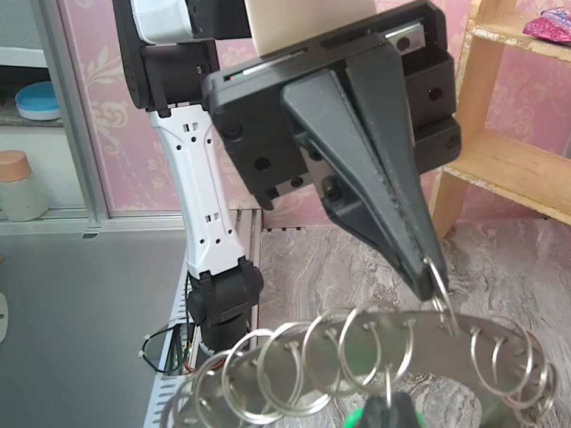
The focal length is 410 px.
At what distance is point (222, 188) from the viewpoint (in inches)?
21.33

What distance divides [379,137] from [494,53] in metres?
0.654

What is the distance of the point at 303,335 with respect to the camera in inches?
4.64

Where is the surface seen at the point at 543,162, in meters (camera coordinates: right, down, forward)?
(0.465, -0.085, 0.653)

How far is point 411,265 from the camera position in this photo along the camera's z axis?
11.3 centimetres

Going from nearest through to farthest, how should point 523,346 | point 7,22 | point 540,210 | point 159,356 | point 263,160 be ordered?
point 523,346, point 263,160, point 540,210, point 159,356, point 7,22

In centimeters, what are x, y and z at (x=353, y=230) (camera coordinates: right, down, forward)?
(2.8, 0.6, 16.4)

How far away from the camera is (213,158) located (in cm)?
53.0

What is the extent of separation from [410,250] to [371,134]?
0.039 meters

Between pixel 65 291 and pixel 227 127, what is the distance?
686 millimetres

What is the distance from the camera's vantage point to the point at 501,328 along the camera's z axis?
0.373 feet

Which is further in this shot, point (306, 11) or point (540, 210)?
point (540, 210)

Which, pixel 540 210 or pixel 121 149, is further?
pixel 121 149

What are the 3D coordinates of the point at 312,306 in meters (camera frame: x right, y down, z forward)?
(0.053, 0.144, 0.707)

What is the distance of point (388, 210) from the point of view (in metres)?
0.120

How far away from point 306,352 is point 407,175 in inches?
2.21

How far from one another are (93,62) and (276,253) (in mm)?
426

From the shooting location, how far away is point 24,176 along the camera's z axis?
2.852 feet

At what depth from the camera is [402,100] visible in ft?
0.437

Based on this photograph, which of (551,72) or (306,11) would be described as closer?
(306,11)

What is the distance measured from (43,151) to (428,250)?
0.902 meters

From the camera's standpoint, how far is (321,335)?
11.5 cm

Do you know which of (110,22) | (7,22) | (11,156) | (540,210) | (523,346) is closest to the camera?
(523,346)
